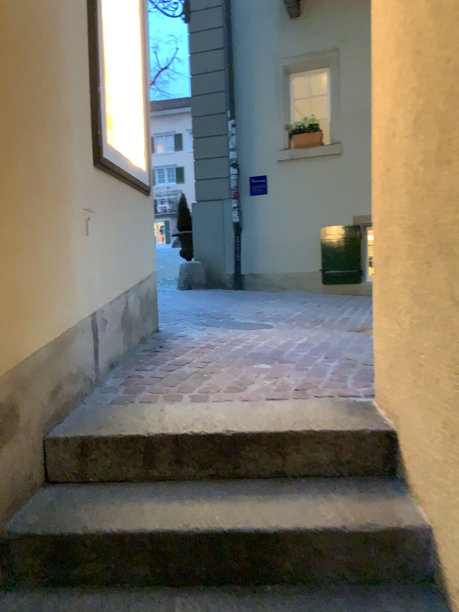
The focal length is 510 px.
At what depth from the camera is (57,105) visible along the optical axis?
2025 millimetres

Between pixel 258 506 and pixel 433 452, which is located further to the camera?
pixel 258 506

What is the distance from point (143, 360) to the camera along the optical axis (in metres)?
2.82

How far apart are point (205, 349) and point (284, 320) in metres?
1.40

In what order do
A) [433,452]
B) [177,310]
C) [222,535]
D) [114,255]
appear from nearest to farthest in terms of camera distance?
[433,452] → [222,535] → [114,255] → [177,310]

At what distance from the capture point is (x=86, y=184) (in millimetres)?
2359

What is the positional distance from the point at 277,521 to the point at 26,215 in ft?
4.24

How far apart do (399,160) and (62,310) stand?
54.3 inches

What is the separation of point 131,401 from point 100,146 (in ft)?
4.22

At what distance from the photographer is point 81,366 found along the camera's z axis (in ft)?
7.35

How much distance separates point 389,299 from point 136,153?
2.29m

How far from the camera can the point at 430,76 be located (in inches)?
51.3

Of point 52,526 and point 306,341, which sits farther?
point 306,341

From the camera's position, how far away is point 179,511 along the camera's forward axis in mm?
1566

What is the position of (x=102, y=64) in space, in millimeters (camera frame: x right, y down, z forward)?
(-647, -1207, 2611)

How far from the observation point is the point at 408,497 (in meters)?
1.58

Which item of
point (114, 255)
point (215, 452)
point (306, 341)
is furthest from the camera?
point (306, 341)

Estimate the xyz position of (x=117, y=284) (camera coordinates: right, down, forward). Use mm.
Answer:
(-628, -83, 2861)

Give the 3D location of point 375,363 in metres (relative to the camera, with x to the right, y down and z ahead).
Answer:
(0.57, 0.25, 1.97)

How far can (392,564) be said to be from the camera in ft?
4.80

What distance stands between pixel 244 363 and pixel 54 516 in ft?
4.43

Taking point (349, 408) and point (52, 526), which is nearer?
point (52, 526)

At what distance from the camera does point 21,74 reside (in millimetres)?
1742
